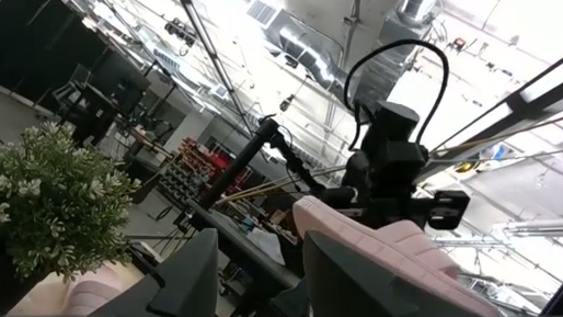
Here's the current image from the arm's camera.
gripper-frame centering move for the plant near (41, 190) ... 19.6 centimeters left, 7.0 centimeters down
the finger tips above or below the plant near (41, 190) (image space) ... below
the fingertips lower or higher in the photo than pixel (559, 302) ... higher
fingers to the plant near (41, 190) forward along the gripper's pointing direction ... 22.5 centimeters
